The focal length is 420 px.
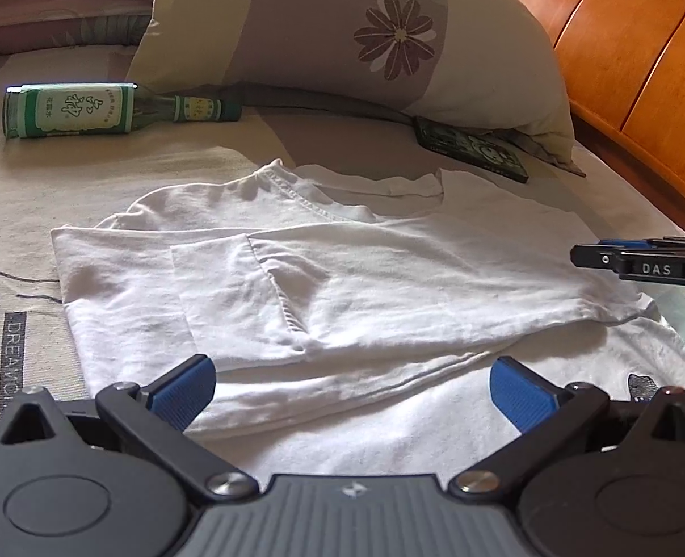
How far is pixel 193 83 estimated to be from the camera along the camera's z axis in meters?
0.390

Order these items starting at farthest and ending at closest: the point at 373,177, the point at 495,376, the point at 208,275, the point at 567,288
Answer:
1. the point at 373,177
2. the point at 567,288
3. the point at 208,275
4. the point at 495,376

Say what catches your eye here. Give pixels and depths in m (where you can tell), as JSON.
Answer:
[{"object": "white T-shirt", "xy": [358, 285], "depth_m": 0.272}, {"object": "wooden headboard", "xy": [671, 47], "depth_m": 0.595}, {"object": "green glass bottle", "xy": [75, 111]}]

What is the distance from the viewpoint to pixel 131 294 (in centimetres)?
21.6

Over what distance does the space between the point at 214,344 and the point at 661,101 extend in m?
0.936

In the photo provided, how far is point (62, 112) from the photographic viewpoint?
291 mm

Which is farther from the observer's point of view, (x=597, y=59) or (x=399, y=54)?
(x=597, y=59)

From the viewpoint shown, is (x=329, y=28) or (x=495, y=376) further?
(x=329, y=28)

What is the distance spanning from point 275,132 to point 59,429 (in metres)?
0.378

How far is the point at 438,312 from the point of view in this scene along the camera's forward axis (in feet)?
0.874

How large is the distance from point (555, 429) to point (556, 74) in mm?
666

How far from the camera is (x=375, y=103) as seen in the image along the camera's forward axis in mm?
490

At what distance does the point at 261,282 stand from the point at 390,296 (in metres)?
0.083

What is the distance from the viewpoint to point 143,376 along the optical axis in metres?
0.180

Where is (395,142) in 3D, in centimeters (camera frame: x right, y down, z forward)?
(6.1, -15.6, 46.6)

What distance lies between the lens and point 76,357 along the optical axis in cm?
18.2

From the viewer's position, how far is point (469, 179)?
1.373 ft

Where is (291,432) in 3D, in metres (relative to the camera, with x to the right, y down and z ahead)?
(-0.024, 0.072, 0.186)
